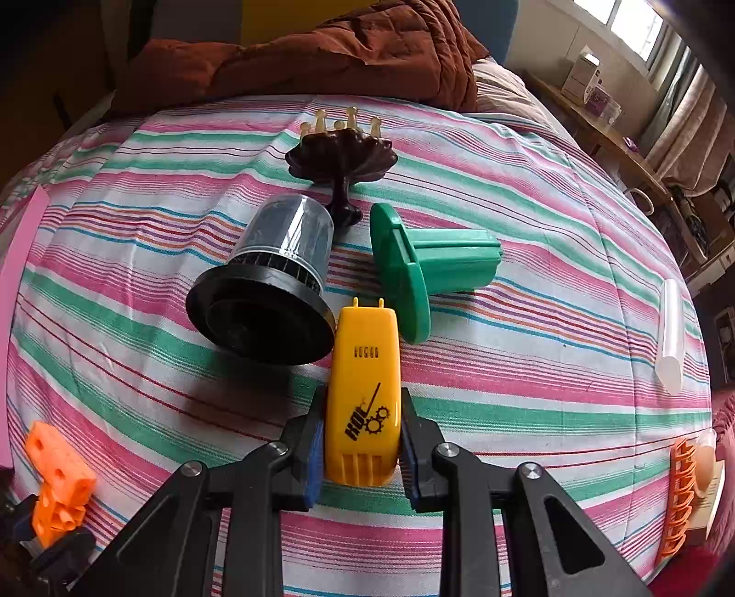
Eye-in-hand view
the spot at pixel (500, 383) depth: 13.2 cm
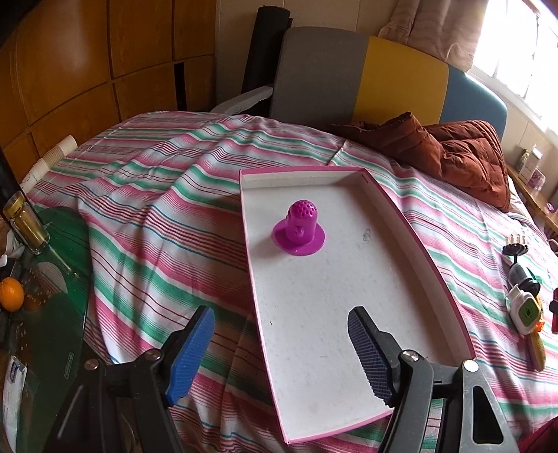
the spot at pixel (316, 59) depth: 78.5 cm
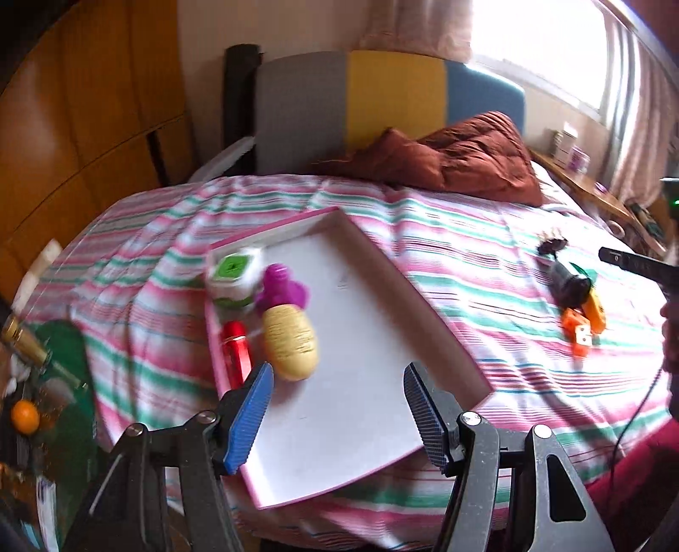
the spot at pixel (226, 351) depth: 20.3 cm
